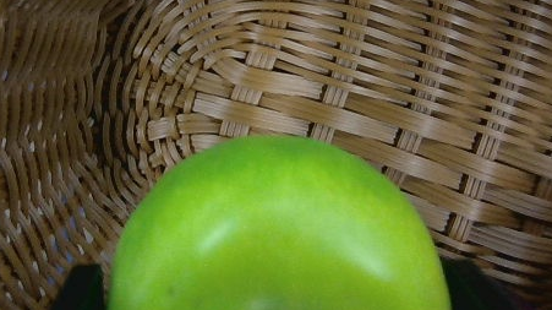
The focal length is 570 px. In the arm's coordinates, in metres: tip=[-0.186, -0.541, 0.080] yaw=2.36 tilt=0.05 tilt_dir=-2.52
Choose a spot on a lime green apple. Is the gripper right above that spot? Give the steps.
Lime green apple: at (271, 249)
Going straight down, the gripper lands at: (268, 276)
Error right in the image ≈ -0.001 m
Error up in the image ≈ 0.021 m
Image right, in the arm's axes = (cos(yaw), sin(yaw)) = (cos(2.36), sin(2.36)) = (-0.710, 0.704)
Image up, in the arm's axes = (-sin(yaw), cos(yaw)) = (-0.704, -0.710)
Move = error right * image right + error up * image up = -0.001 * (-0.710, 0.704) + 0.021 * (-0.704, -0.710) = (-0.014, -0.016) m
New position = tip + move = (-0.186, -0.541) + (-0.014, -0.016) = (-0.200, -0.557) m
Distance to move = sqrt((-0.014)^2 + (-0.016)^2) = 0.021 m
Lined up (within 0.02 m)? 0.021 >= 0.02, so no
